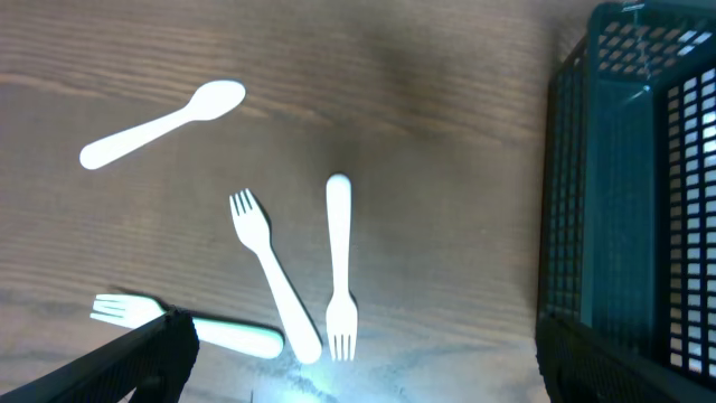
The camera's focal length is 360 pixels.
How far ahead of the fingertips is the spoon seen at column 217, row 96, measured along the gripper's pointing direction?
about 27.8cm
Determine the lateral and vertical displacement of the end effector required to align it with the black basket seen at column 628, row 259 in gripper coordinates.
right by 24.1cm / down by 11.6cm
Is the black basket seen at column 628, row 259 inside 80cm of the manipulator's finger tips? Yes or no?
yes
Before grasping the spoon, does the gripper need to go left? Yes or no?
yes
